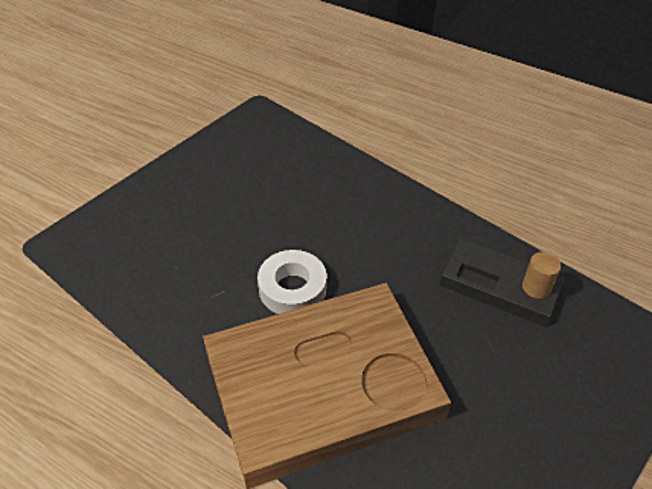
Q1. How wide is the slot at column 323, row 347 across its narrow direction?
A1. About 2.4 centimeters

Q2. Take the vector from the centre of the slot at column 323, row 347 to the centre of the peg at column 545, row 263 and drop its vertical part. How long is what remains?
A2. About 20.8 centimeters

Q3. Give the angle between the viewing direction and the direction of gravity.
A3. About 41°

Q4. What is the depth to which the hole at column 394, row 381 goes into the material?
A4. About 0.5 centimeters

